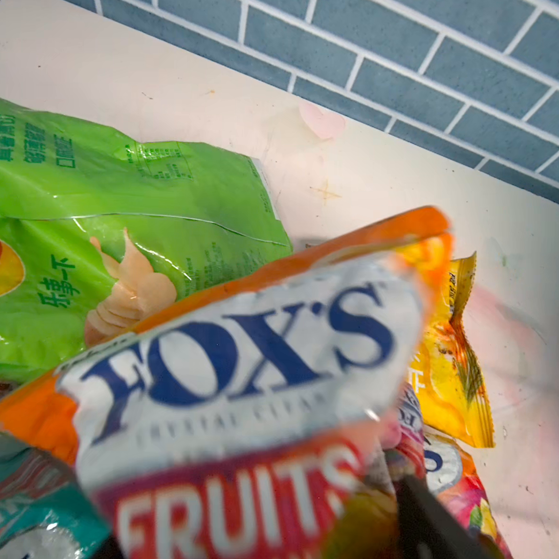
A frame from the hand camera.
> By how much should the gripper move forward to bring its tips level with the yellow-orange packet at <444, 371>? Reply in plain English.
To be level with the yellow-orange packet at <444, 371>, the gripper must still advance 94 mm.
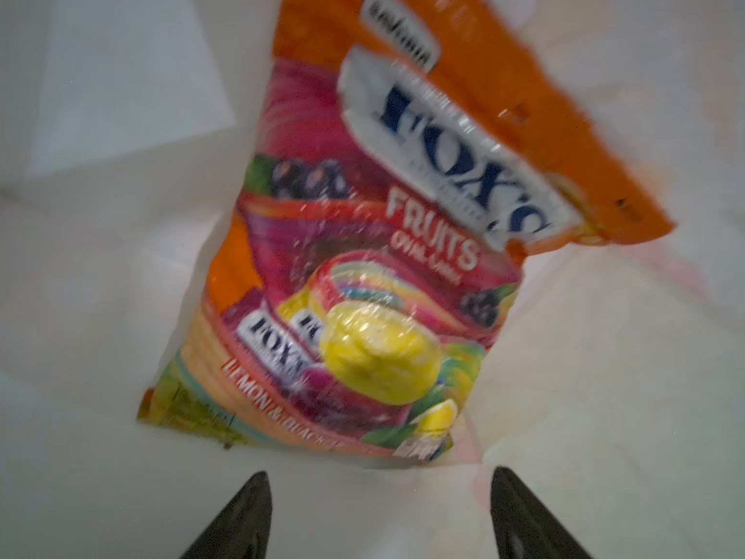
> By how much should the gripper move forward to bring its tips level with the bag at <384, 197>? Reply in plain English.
To be level with the bag at <384, 197>, the gripper must still advance 55 mm.
